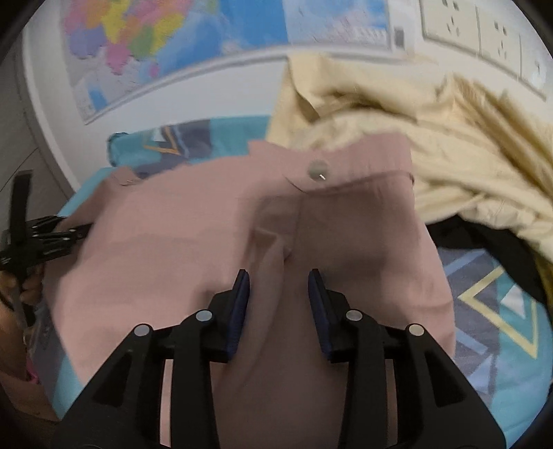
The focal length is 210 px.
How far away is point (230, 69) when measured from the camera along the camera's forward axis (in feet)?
0.855

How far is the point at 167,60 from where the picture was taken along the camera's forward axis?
0.865 feet

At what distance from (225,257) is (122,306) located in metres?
0.092

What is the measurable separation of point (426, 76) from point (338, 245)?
0.848 ft

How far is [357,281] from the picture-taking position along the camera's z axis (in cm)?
10.1

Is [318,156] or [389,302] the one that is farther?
[318,156]

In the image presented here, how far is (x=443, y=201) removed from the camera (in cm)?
12.8

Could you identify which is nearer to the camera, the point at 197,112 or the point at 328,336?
the point at 328,336

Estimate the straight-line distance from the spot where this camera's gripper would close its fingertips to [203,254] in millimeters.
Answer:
63

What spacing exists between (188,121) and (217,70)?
0.427ft

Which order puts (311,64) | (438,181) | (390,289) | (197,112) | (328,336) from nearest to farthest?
(328,336), (390,289), (438,181), (311,64), (197,112)

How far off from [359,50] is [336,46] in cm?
3.0

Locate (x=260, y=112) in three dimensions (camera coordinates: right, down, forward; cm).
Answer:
(-3.0, -18.0, 30.5)

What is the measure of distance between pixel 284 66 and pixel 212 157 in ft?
0.682

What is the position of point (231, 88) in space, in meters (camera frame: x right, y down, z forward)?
(-0.077, -0.221, 0.286)

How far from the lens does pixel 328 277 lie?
0.110m

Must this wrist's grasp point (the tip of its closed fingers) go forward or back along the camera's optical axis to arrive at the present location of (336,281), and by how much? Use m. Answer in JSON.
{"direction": "back", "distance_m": 0.023}

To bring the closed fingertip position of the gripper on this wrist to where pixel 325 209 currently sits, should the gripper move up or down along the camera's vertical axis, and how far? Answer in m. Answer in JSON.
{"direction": "up", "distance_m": 0.047}

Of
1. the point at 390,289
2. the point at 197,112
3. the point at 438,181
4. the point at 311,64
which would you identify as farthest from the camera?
the point at 197,112

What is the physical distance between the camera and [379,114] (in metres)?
0.142

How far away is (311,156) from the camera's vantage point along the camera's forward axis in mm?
151

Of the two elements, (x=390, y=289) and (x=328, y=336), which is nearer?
(x=328, y=336)

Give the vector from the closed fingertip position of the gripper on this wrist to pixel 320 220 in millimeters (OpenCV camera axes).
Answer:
(25, -40, 2)

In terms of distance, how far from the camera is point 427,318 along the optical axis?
77 mm

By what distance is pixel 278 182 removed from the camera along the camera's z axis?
0.163 metres

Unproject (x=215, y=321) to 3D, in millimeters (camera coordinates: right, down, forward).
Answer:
(-24, 37, 73)
